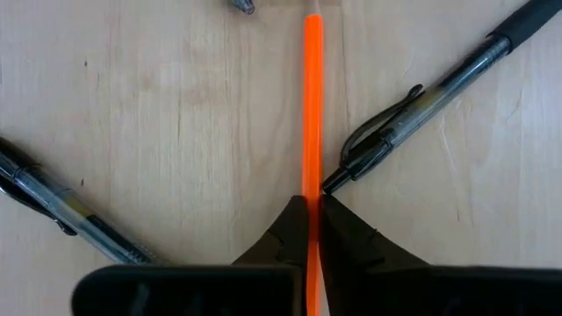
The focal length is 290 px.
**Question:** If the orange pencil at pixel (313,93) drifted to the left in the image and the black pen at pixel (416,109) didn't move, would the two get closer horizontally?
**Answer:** no

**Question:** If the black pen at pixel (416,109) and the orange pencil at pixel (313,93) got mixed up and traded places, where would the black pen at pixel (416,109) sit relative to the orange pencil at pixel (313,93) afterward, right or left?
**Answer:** left

